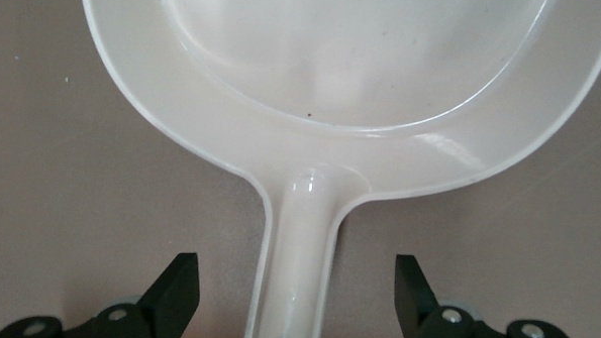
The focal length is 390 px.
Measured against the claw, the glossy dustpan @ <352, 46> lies right.
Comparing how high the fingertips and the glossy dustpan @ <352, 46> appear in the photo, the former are lower.
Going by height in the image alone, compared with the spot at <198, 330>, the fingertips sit higher.
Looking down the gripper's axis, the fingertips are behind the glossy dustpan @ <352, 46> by 0.04 m.
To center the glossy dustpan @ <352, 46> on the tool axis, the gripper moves 0.03 m to the right and 0.10 m up.
